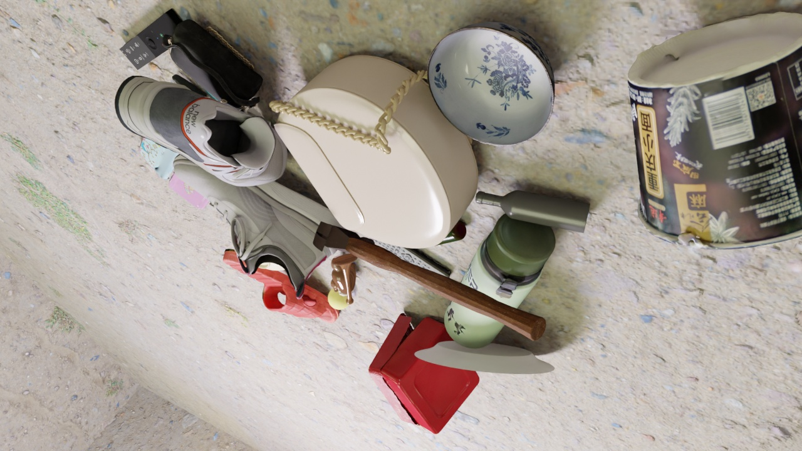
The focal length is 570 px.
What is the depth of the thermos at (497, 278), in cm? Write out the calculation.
Opposite edges: (531, 222), (465, 347)
Real size across the view ≈ 16.7 cm
Size in pixels = √((531 − 465)² + (347 − 222)²) = 141 px
Depth = focal length × real size ÷ size in pixels = 570 × 16.7 ÷ 141 = 67.5 cm
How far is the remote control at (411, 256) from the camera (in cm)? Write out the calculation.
Opposite edges: (372, 240), (451, 271)
Real size across the view ≈ 11.8 cm
Size in pixels = √((451 − 372)² + (271 − 240)²) = 85 px
Depth = focal length × real size ÷ size in pixels = 570 × 11.8 ÷ 85 = 79.1 cm
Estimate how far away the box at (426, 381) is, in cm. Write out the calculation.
Opposite edges: (384, 340), (463, 403)
Real size across the view ≈ 16.1 cm
Size in pixels = √((463 − 384)² + (403 − 340)²) = 101 px
Depth = focal length × real size ÷ size in pixels = 570 × 16.1 ÷ 101 = 90.9 cm
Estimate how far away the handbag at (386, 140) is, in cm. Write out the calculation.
Opposite edges: (325, 68), (444, 240)
Real size across the view ≈ 22.4 cm
Size in pixels = √((444 − 325)² + (240 − 68)²) = 209 px
Depth = focal length × real size ÷ size in pixels = 570 × 22.4 ÷ 209 = 61.1 cm
